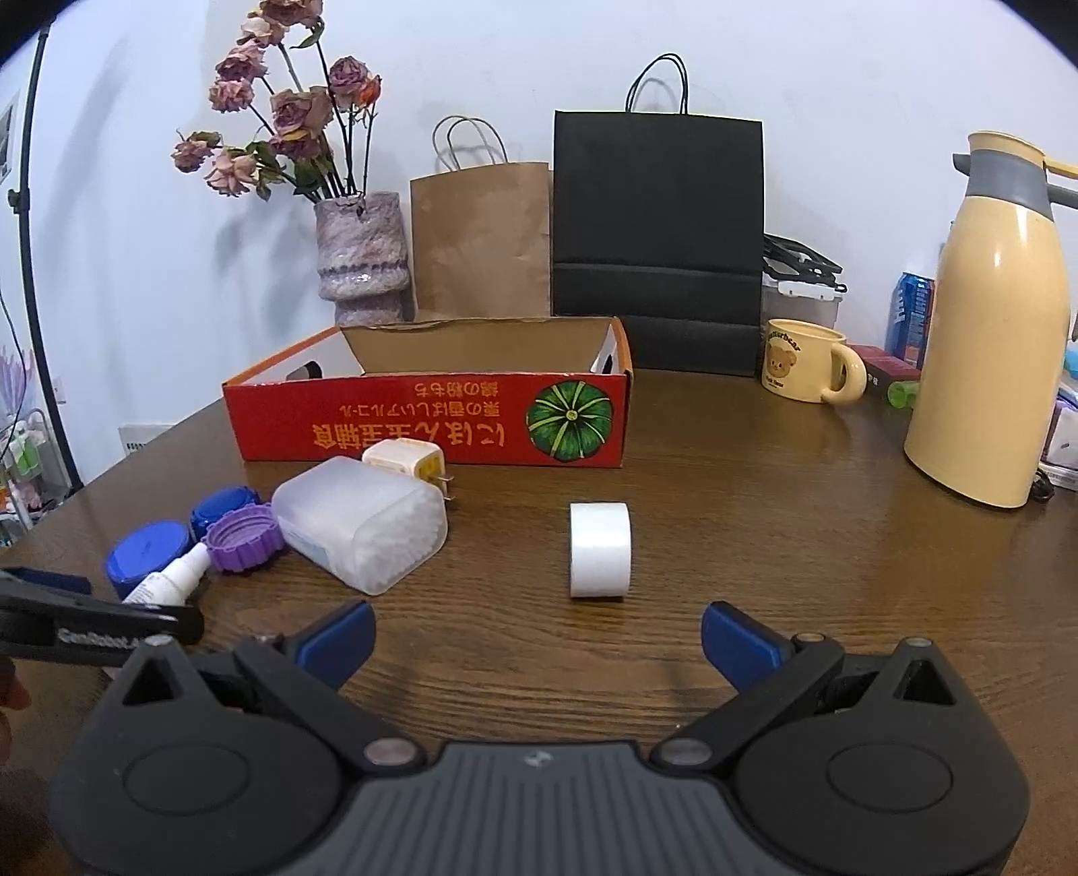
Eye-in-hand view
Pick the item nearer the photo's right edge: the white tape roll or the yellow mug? The yellow mug.
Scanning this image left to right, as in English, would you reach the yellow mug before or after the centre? After.
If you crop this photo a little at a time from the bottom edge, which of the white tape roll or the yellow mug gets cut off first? The white tape roll.
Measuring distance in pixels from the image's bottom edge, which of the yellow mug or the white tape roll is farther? The yellow mug.
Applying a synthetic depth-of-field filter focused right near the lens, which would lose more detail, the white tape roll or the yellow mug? The yellow mug.
